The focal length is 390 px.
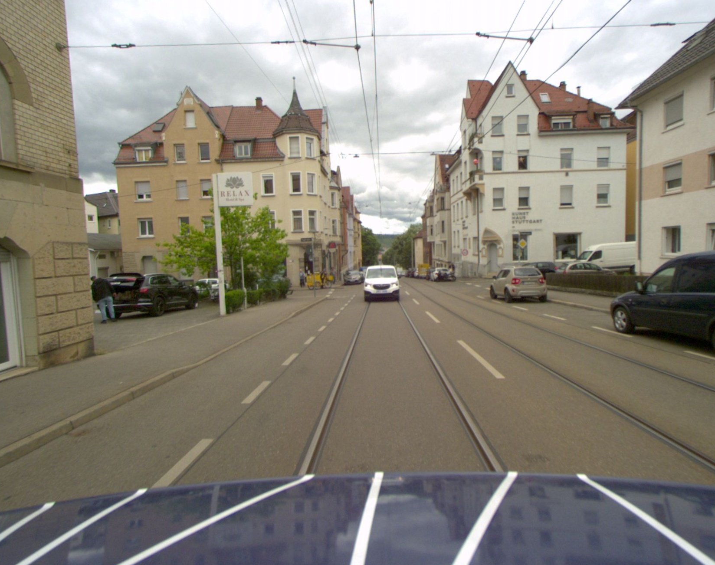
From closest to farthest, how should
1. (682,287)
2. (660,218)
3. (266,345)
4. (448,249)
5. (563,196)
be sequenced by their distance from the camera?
(682,287) < (266,345) < (660,218) < (563,196) < (448,249)

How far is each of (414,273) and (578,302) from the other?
4969cm

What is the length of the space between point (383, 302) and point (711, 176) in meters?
14.7

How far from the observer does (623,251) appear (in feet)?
96.7

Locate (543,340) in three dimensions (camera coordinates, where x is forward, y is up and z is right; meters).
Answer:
(8.85, -1.34, 4.32)

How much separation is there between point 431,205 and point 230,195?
5485 cm

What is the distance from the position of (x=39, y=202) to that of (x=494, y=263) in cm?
3368

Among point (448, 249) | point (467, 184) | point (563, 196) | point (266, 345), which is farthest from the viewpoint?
point (448, 249)

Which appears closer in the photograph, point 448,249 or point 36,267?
point 36,267

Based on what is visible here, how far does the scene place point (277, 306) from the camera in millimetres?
19123

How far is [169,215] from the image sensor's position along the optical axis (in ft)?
118

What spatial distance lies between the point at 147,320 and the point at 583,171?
3408 cm

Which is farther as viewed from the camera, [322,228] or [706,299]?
[322,228]

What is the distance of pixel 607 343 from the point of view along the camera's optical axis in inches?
327

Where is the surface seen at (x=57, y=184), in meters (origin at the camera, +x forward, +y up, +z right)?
(7.26, 1.74, -5.24)

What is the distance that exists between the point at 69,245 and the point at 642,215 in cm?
2287

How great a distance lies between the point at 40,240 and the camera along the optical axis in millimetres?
6897

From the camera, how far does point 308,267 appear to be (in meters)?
43.0

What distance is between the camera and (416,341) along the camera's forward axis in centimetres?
962

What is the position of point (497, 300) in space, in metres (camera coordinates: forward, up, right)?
(18.88, -0.84, 6.89)

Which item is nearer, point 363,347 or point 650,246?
point 363,347

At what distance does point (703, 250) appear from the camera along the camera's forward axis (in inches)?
606

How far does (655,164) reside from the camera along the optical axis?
58.8ft
